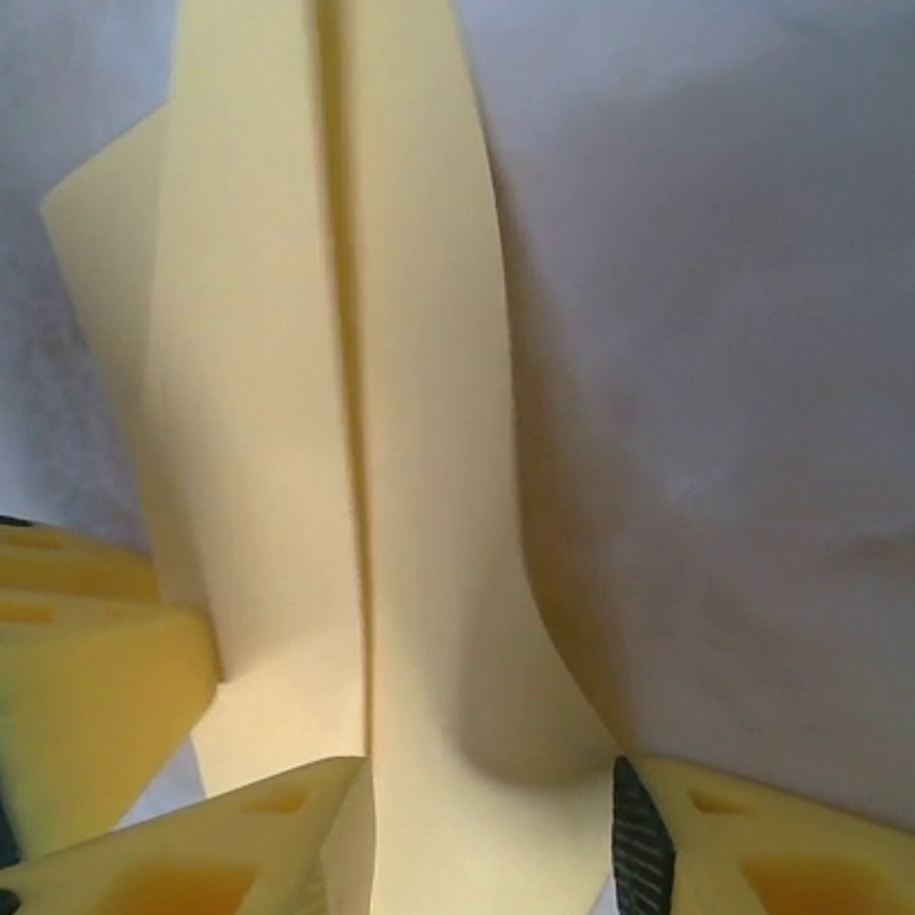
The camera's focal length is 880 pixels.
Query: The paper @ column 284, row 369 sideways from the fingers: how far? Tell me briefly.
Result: Estimate: 27 mm left.
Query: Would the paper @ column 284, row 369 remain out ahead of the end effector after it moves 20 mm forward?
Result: yes
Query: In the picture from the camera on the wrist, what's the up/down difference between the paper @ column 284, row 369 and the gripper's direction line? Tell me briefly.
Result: 35 mm up.
